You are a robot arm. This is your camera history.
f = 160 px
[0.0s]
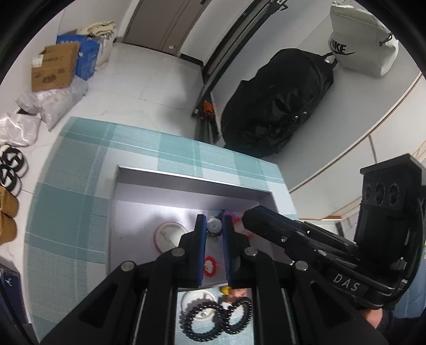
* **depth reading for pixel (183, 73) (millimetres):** 1489
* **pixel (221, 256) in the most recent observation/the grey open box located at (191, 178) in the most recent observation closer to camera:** grey open box located at (191, 178) in the most recent observation
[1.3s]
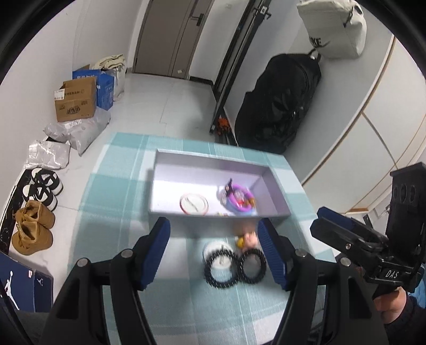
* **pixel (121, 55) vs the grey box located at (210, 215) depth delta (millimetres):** 676
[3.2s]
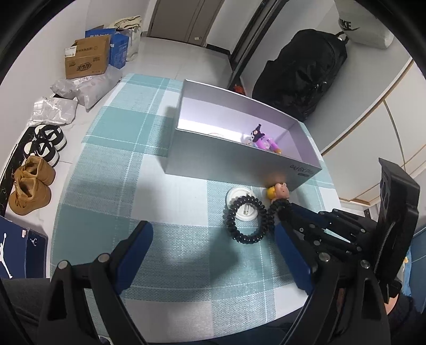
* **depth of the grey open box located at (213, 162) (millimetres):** 155
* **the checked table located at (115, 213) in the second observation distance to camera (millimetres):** 190
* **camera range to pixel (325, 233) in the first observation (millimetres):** 134
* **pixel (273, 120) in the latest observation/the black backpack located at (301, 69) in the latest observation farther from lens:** black backpack located at (301, 69) in the latest observation
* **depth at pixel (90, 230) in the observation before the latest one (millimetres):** 159
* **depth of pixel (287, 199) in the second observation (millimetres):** 318
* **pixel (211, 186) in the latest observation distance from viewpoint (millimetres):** 181
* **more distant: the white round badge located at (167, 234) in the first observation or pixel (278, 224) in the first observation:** white round badge located at (167, 234) in the first observation
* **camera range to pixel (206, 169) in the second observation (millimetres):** 250
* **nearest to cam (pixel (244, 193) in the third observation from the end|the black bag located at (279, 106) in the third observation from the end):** pixel (244, 193) in the third observation from the end
